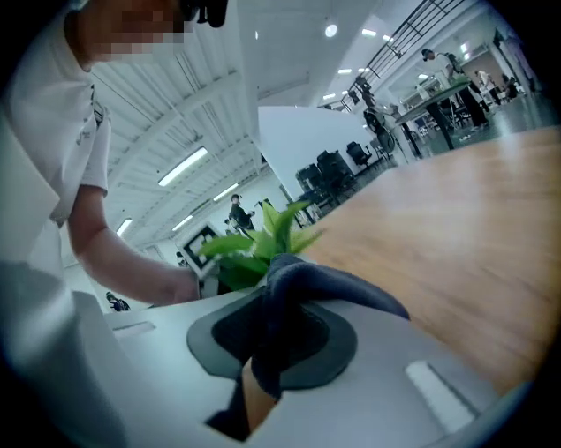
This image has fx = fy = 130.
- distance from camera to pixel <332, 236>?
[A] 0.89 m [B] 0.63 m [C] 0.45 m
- [C]
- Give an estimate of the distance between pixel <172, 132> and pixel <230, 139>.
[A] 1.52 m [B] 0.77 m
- [A]
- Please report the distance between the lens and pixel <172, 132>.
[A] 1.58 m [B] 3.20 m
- [A]
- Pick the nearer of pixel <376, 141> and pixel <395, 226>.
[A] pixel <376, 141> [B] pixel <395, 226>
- [B]
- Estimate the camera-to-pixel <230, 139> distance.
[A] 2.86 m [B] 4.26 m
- [A]
